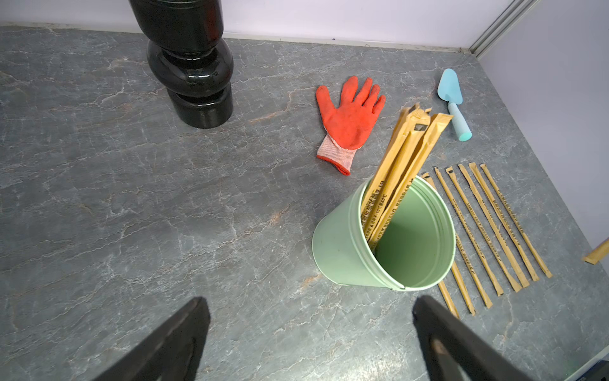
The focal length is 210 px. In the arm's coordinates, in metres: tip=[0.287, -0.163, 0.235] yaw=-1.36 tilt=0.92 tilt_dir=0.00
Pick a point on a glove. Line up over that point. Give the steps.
Glove: at (350, 121)
Where the gripper would land: (266, 297)
Gap right in the image ≈ 0.139 m
Gap up in the image ≈ 0.289 m
Image right, in the arm's axes = (cos(yaw), sin(yaw)) = (cos(-1.36), sin(-1.36)) = (0.209, -0.978)
Image up, in the arm's axes = (-sin(yaw), cos(yaw)) = (0.978, 0.209)
Move = gap right × image right + gap up × image up = 0.139 × (0.209, -0.978) + 0.289 × (0.978, 0.209) = (0.312, -0.076) m
New position = tip + move = (0.287, -0.163) + (0.312, -0.076) = (0.599, -0.239) m
Length of the move = √(0.312² + (-0.076)²) = 0.321 m
Lined up to begin with (within 0.02 m)? 0.321 ≥ 0.02, so no
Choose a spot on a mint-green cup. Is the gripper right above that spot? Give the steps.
Mint-green cup: at (345, 264)
Where the gripper would land: (266, 297)
Gap right in the image ≈ 0.071 m
Gap up in the image ≈ 0.032 m
Image right, in the arm's axes = (cos(yaw), sin(yaw)) = (cos(-1.36), sin(-1.36)) = (0.209, -0.978)
Image up, in the arm's axes = (-sin(yaw), cos(yaw)) = (0.978, 0.209)
Move = gap right × image right + gap up × image up = 0.071 × (0.209, -0.978) + 0.032 × (0.978, 0.209) = (0.046, -0.063) m
New position = tip + move = (0.287, -0.163) + (0.046, -0.063) = (0.333, -0.226) m
Length of the move = √(0.046² + (-0.063)²) = 0.078 m
Lined up (within 0.02 m)? 0.078 ≥ 0.02, so no
